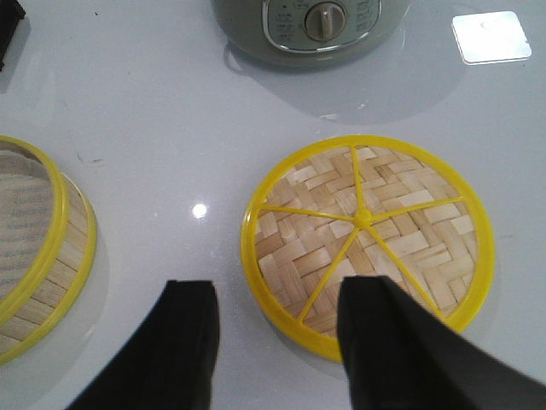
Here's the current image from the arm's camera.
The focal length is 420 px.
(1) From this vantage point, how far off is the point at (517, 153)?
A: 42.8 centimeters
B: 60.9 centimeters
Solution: A
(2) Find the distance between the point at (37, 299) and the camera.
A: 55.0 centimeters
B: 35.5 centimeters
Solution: B
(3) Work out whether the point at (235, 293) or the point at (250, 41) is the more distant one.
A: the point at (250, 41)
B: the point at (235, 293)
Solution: A
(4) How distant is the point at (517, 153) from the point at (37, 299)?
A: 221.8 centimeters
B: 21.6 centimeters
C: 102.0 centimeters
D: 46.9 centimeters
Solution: D
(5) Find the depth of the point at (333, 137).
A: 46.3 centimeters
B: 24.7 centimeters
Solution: A
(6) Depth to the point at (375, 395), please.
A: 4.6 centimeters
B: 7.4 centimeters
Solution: B
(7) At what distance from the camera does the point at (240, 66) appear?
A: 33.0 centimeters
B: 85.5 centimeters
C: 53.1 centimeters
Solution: C
